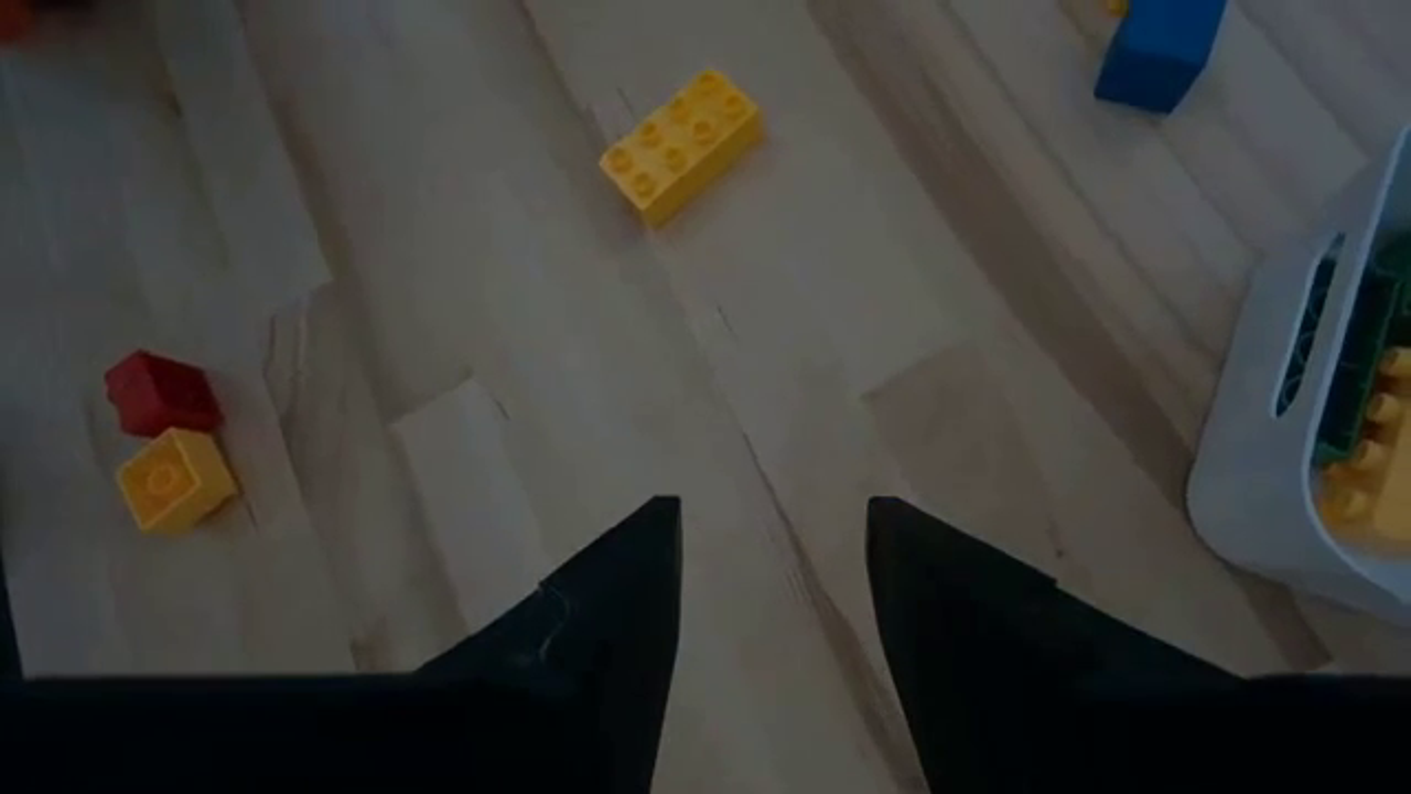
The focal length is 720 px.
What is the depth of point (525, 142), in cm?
32.9
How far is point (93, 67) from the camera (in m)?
0.388
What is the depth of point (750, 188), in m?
0.305
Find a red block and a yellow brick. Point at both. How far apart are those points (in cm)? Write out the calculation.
Red block: at (159, 387), depth: about 30.0 cm
Yellow brick: at (684, 146), depth: about 29.2 cm
Offset across the image: about 24.4 cm
Depth offset = 30.0 - 29.2 = 0.8 cm
Straight-line distance = sqrt(offset across the image^2 + depth offset^2) = sqrt(24.4^2 + 0.8^2) = 24.4 cm
